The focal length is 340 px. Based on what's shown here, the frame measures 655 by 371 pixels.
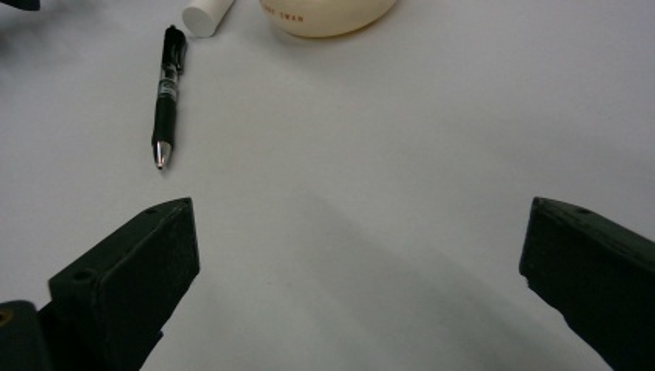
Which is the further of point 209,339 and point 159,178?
point 159,178

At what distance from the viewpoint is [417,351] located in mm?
117

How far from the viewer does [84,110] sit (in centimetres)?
23.7

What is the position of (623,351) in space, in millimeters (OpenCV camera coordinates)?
(57, 32, 64)

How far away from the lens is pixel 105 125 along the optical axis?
0.727 ft

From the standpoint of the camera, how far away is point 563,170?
0.474 ft

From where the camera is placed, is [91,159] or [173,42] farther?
[173,42]

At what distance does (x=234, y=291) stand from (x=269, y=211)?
40mm

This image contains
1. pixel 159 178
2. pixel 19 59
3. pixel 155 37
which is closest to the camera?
pixel 159 178

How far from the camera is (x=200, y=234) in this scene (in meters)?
0.161

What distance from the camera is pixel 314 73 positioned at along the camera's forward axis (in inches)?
8.33

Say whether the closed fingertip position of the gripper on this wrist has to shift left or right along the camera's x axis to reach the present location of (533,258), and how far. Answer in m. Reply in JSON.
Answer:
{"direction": "right", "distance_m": 0.043}

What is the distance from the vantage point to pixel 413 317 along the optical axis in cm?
12.3

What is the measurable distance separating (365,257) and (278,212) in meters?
0.047

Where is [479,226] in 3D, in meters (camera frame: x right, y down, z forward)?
(0.063, 0.017, 0.138)

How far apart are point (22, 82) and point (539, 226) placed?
37.1 centimetres

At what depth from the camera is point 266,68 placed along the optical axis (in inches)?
8.80

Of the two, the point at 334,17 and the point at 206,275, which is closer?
the point at 206,275

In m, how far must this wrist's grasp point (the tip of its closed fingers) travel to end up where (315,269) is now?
0.042

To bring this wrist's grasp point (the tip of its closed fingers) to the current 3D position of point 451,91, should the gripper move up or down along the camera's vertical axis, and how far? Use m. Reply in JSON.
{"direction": "up", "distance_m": 0.057}

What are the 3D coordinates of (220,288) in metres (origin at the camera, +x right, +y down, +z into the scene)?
(-0.046, 0.044, 0.143)

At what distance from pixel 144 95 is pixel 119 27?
11.7cm

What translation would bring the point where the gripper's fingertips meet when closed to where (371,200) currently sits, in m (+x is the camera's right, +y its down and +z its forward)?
(0.012, 0.000, 0.041)

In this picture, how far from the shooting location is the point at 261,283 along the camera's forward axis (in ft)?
0.463

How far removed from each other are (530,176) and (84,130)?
26.5cm

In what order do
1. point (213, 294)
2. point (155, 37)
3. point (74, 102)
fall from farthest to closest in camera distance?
1. point (155, 37)
2. point (74, 102)
3. point (213, 294)

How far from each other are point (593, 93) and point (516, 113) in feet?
0.126
